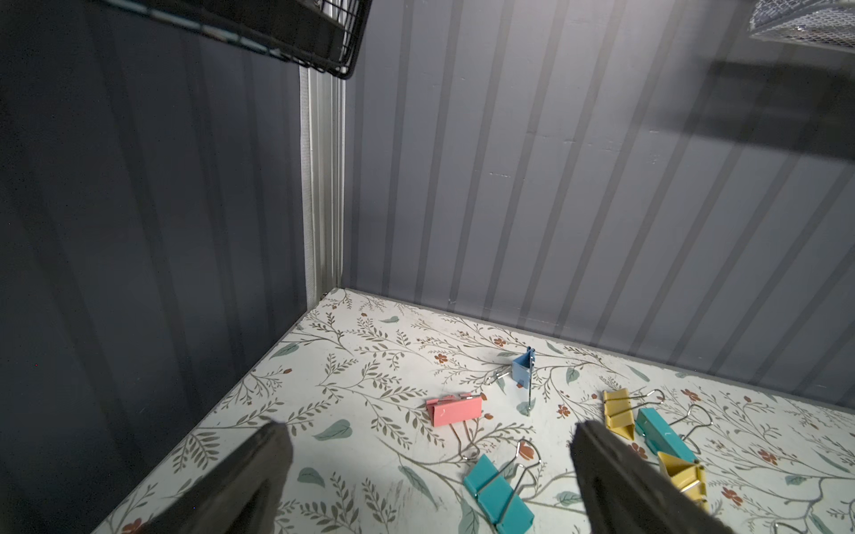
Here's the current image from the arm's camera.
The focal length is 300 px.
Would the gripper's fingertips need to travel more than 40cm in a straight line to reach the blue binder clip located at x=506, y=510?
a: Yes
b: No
b: No
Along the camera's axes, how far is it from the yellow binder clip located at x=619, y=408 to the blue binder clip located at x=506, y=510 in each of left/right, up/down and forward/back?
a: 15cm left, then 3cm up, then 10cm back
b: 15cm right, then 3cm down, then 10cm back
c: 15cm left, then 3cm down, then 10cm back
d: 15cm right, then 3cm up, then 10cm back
c: 15cm left, then 3cm down, then 10cm back
